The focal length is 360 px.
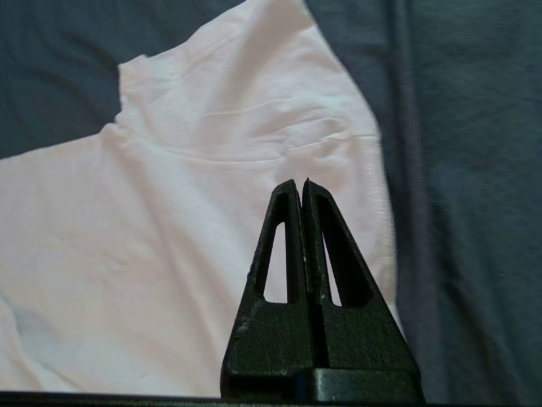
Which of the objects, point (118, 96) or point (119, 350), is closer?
point (119, 350)

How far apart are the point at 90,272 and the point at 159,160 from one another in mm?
138

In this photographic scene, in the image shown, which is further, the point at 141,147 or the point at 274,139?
the point at 141,147

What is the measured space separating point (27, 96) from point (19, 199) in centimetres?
13.4

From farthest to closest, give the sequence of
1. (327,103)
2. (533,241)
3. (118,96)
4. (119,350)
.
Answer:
(118,96), (119,350), (327,103), (533,241)

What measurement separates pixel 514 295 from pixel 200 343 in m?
0.21

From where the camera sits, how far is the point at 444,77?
0.778 feet

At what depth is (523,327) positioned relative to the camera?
19.6 cm

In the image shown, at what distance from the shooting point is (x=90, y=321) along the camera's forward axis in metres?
0.35

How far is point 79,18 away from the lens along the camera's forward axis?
43.2cm

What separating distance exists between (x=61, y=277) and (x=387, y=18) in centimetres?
38.5

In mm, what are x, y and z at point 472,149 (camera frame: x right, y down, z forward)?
(124, -33, 224)

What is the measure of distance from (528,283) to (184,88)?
29.7 cm

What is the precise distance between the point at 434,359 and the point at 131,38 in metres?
0.40

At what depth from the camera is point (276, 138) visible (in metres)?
0.27

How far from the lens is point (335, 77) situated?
26.2 cm

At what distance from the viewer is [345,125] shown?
23.9 centimetres

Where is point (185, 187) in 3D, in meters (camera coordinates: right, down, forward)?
(-0.071, -0.013, 0.303)

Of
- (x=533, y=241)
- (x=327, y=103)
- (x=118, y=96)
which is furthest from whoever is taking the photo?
(x=118, y=96)

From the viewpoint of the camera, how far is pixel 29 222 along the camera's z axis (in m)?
0.42

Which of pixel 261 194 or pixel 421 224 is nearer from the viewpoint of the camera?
pixel 421 224

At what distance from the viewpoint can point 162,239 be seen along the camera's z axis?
0.31 m

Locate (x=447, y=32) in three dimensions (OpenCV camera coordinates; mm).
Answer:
(117, -113, 241)
